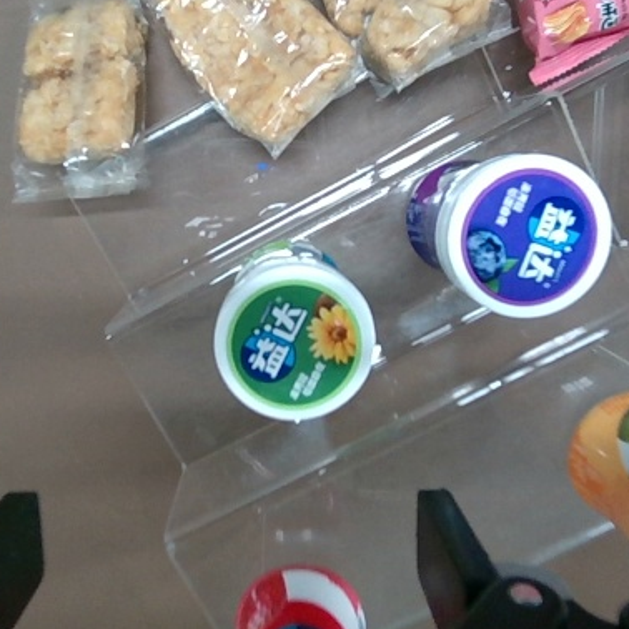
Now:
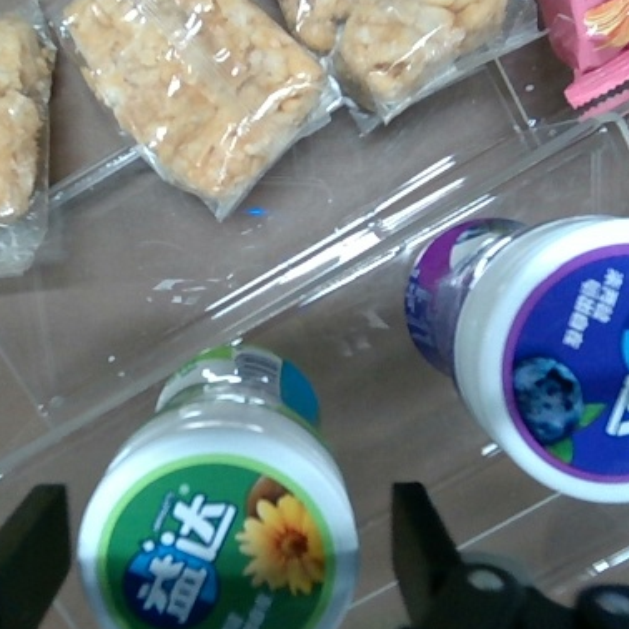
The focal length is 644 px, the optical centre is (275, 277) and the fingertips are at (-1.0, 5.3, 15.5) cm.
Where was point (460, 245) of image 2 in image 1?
[444, 176]
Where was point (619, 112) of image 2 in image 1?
[561, 90]
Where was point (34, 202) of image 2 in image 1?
[136, 140]
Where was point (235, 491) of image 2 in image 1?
[308, 301]
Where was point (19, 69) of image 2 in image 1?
[125, 40]
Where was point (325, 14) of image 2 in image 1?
[357, 8]
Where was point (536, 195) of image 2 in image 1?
[500, 146]
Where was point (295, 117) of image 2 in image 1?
[332, 84]
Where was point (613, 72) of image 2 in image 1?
[564, 60]
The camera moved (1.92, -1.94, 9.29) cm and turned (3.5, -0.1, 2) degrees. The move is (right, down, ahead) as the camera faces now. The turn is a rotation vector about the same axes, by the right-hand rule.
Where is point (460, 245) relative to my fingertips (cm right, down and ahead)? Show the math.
In image 1: (444, 176)
Lens distortion: small
With the camera's turn undone = (444, 176) rotated by (-3.5, 0.1, -2) degrees = (441, 210)
Parallax in y = 210 - 245 = -35 px
Pixels from centre = 210 - 277 = -67 px
Depth = (focal length × move down - pixels from centre × move ahead) / parallax = (644 × (-1.94) - (-67) × 9.29) / (-35) = (-1249.36 - (-622.43)) / (-35) = -626.93 / (-35) = 17.9 cm
Right of the camera = (x - centre x) × depth / focal length = (460 - 275) × 17.9 / 644 = 5.1 cm
Down from the camera = (y - centre y) × depth / focal length = (245 - 277) × 17.9 / 644 = -0.9 cm
Offset = (right, down, depth) - fingertips = (5.1, -0.9, 17.9) - (-1.0, 5.3, 15.5) = (6.1, -6.2, 2.4) cm
Between the fingers? no
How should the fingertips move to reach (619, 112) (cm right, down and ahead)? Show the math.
In image 1: (561, 90)
Lens distortion: small
With the camera's turn undone = (561, 90) rotated by (-3.5, 0.1, -2) degrees = (552, 122)
Parallax in x = 552 - 619 = -67 px
Pixels from centre = 552 - 275 = 277 px
Depth = (focal length × move right - pixels from centre × move ahead) / parallax = (644 × 1.92 - 277 × 9.29) / (-67) = (1236.48 - 2573.33) / (-67) = -1336.85 / (-67) = 20.0 cm
Right of the camera ≈ 10.9 cm
Down from the camera ≈ -5.2 cm
Offset = (right, down, depth) - fingertips = (10.9, -5.2, 20.0) - (-1.0, 5.3, 15.5) = (11.9, -10.5, 4.5) cm
Between the fingers? no
